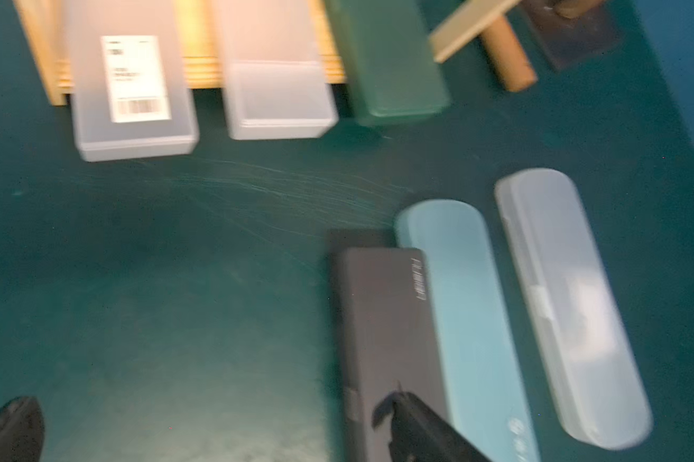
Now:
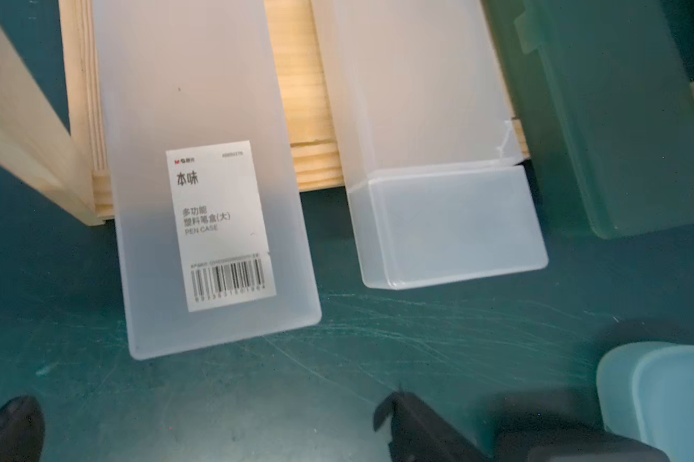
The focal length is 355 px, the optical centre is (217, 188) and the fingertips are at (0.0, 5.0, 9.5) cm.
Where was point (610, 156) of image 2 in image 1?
[379, 70]
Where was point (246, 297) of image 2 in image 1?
[150, 117]
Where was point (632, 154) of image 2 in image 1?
[393, 70]
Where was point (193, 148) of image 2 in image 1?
[119, 36]
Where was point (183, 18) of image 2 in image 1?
out of view
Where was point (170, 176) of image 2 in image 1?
[104, 49]
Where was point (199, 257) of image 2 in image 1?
[122, 94]
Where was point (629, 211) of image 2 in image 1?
[389, 100]
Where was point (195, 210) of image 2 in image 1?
[120, 69]
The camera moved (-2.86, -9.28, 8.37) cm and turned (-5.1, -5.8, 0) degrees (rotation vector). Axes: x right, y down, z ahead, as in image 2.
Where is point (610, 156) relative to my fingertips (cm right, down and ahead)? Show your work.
Same point in image 1: (379, 70)
Lens distortion: small
With the camera's turn undone = (379, 70) rotated by (5.1, 5.8, 0) degrees = (432, 26)
Shift in x = 432 - 610 = -178 px
Pixels from centre = 432 - 217 = 215 px
Depth = (focal length · move right - pixels from centre · move ahead) / shift = (355 · (-2.86) - 215 · 8.37) / (-178) = (-1015.3 - 1799.55) / (-178) = -2814.85 / (-178) = 15.8 cm
Right of the camera = (x - centre x) · depth / focal length = (610 - 217) · 15.8 / 355 = 17.5 cm
Down from the camera = (y - centre y) · depth / focal length = (156 - 188) · 15.8 / 355 = -1.4 cm
Offset = (right, down, depth) - fingertips = (17.5, -1.4, 15.8) - (0.0, 5.0, 9.5) = (17.5, -6.4, 6.3) cm
Is that point where the fingertips would close? no
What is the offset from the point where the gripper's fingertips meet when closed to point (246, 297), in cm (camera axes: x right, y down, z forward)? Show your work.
Same point in image 1: (150, 117)
Lens distortion: small
With the camera's turn undone = (150, 117) rotated by (5.1, 5.8, 0) degrees = (186, 85)
Shift in y = 85 - 297 = -212 px
Pixels from centre = 85 - 188 = -103 px
Depth = (focal length · move down - pixels from centre · move ahead) / shift = (355 · (-9.28) - (-103) · 8.37) / (-212) = (-3294.4 - (-862.11)) / (-212) = -2432.29 / (-212) = 11.5 cm
Right of the camera ≈ 0.9 cm
Down from the camera ≈ 3.3 cm
Offset = (right, down, depth) - fingertips = (0.9, 3.3, 11.5) - (0.0, 5.0, 9.5) = (0.9, -1.7, 2.0) cm
Is that point where the fingertips would close? no
